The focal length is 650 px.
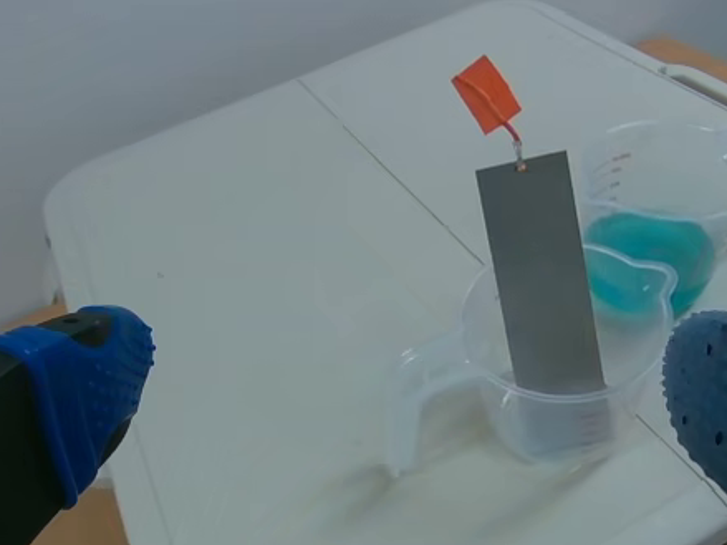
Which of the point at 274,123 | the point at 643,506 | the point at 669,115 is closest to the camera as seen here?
the point at 643,506

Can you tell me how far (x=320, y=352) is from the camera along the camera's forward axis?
41.0cm

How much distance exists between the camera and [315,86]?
643 millimetres

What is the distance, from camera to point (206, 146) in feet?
1.960

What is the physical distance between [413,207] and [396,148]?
80 mm

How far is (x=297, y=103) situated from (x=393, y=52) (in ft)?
0.392

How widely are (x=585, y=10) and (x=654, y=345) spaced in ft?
2.442

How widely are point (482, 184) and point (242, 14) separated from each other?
523mm

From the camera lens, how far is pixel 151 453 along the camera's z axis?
369 millimetres

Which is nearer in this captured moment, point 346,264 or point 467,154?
point 346,264

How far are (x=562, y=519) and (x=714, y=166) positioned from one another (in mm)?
231

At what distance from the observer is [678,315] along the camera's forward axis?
392 mm

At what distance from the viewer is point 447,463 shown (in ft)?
1.128

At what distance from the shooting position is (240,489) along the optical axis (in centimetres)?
34.7

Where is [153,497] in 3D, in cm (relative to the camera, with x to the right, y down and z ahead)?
(-11.6, 12.4, 34.7)

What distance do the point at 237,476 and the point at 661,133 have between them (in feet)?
1.048

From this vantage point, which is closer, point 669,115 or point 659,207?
point 659,207

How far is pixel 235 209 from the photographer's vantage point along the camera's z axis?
0.527 meters

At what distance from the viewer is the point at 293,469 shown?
1.156 feet

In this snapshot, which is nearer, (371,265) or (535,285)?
(535,285)

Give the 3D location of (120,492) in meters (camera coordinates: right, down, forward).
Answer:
(-0.136, 0.123, 0.352)

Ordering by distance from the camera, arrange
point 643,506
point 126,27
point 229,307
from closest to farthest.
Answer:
point 643,506 → point 229,307 → point 126,27

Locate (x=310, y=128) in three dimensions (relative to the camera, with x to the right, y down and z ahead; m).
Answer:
(-0.048, -0.129, 0.594)
